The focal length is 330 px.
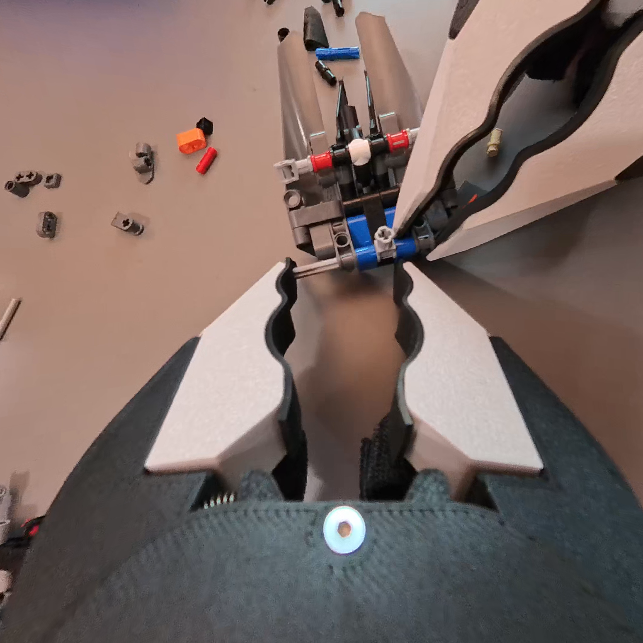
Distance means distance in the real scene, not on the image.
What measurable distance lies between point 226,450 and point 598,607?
6.0cm

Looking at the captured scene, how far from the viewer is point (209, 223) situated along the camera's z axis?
0.178 m

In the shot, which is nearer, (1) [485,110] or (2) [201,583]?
(2) [201,583]

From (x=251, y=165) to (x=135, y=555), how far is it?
173mm

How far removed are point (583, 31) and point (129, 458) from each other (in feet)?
0.550

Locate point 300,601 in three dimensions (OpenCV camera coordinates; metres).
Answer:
(-0.002, 0.035, 0.046)

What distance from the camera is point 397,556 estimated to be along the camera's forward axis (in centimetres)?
4.8

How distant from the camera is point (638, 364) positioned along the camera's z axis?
12.2 centimetres

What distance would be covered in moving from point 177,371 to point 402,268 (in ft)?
0.264

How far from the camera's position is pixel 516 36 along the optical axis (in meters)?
0.082

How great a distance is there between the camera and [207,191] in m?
0.182

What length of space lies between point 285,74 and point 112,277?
0.135 meters

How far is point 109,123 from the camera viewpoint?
206 mm

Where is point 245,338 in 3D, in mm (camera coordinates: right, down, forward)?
(-20, 4, 94)

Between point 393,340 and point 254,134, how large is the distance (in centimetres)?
13.7

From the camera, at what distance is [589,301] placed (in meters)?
0.129

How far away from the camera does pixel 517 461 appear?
0.061m

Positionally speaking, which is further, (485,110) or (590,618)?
(485,110)

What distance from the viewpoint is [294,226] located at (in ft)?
0.452

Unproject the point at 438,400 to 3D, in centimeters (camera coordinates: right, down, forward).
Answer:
(2.6, 1.7, 7.3)
